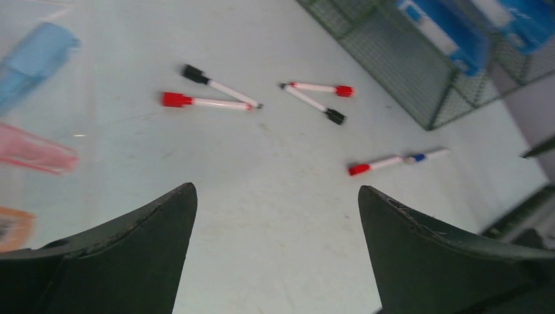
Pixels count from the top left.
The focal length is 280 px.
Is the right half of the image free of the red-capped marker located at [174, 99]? yes
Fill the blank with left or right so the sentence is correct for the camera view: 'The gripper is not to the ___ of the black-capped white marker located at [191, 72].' left
